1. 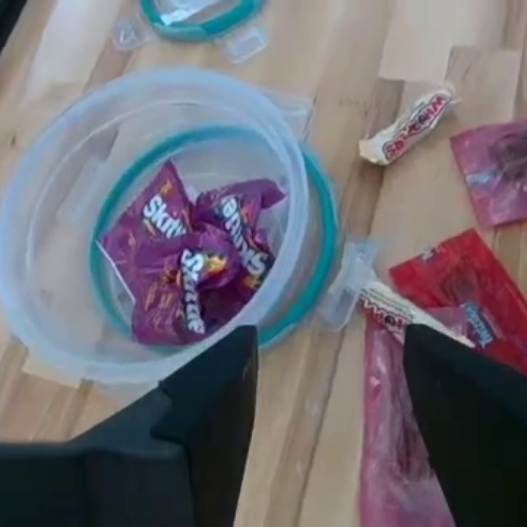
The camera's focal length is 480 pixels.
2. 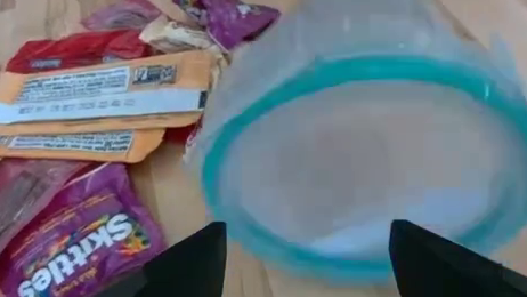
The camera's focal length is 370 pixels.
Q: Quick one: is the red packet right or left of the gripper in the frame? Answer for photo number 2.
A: left
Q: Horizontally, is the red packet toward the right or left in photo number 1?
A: right
